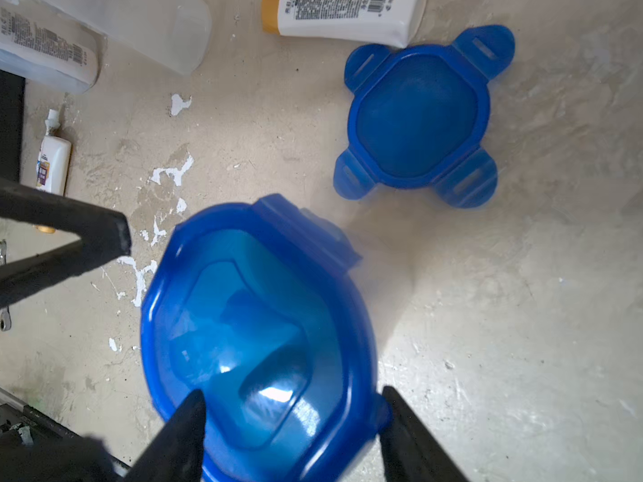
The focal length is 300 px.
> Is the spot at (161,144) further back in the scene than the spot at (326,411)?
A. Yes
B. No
A. Yes
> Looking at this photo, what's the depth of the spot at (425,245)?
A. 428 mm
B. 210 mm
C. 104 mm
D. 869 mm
B. 210 mm
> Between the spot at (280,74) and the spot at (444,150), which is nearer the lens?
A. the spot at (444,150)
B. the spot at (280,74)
A. the spot at (444,150)
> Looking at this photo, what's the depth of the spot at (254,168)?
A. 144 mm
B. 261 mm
B. 261 mm
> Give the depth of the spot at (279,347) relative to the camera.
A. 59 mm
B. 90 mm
B. 90 mm
